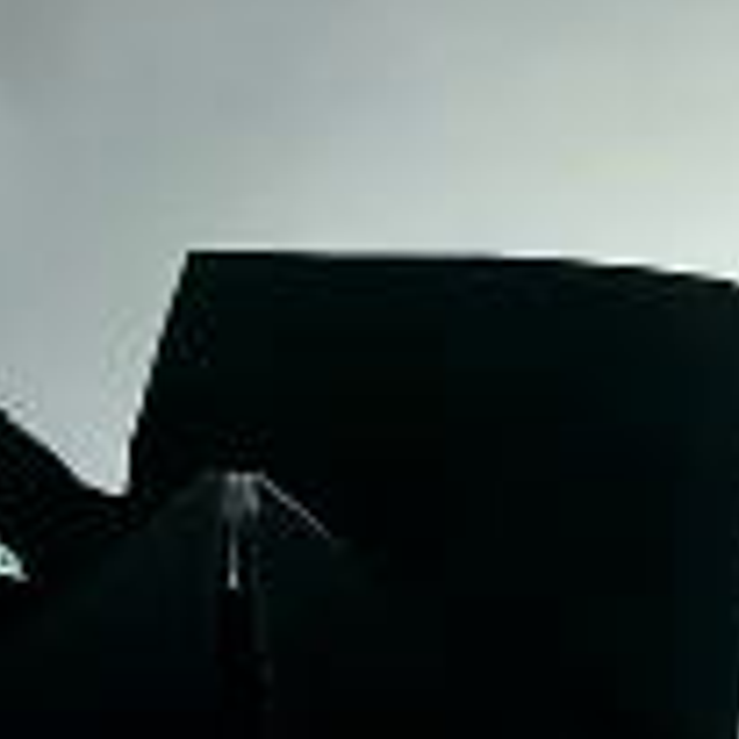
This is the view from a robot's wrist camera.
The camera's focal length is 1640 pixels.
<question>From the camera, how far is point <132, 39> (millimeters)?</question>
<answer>584 millimeters.</answer>
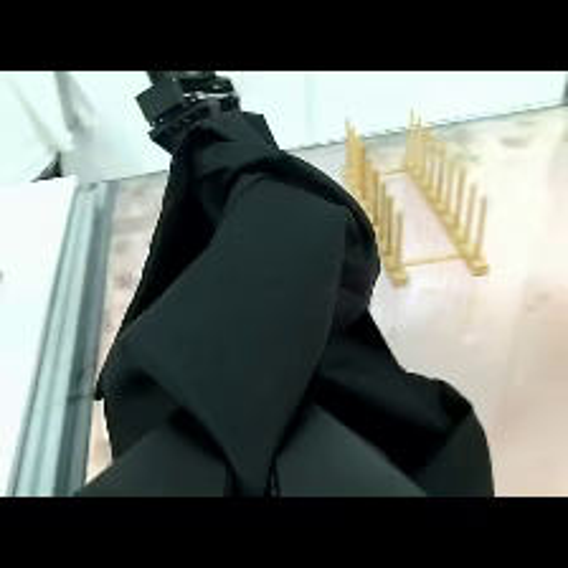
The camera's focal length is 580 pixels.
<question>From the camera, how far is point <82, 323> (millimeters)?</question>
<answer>706 millimeters.</answer>
